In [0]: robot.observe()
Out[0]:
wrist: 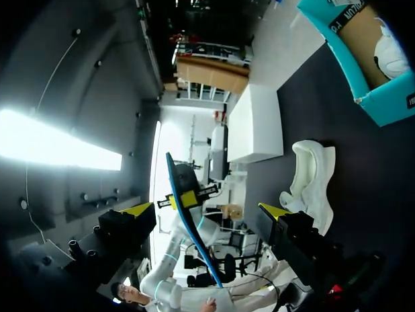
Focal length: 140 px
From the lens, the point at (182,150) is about 4.96 m away.
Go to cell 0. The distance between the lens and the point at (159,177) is 4.88 m.
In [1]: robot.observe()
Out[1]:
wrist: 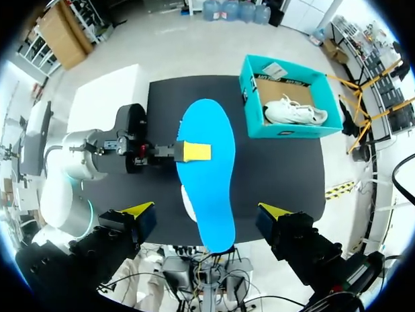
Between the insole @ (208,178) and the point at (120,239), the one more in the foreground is the point at (120,239).
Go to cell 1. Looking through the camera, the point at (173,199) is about 0.50 m away.
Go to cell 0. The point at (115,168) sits 2.13 m from the camera.
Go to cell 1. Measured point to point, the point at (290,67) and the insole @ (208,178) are 0.58 m apart.
